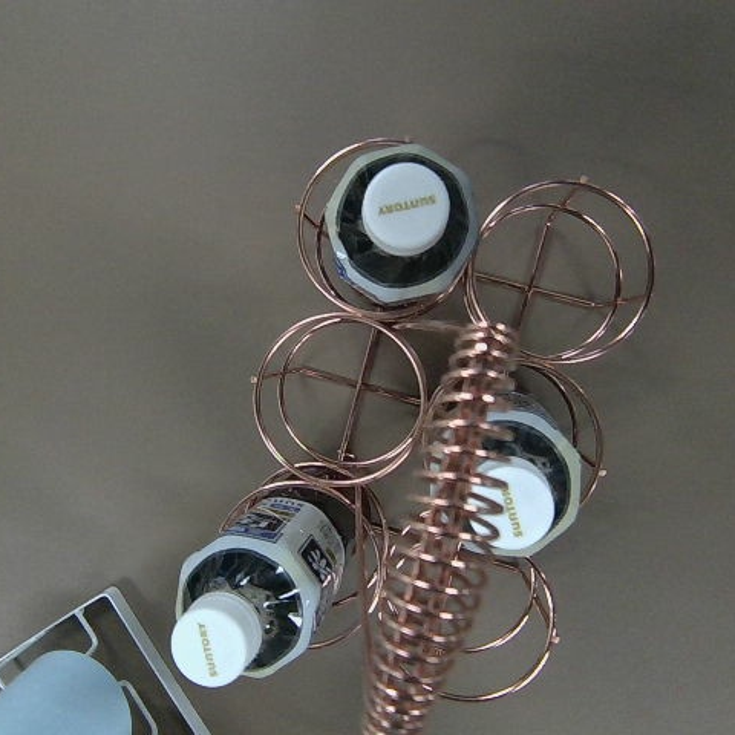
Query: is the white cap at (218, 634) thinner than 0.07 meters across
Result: Yes
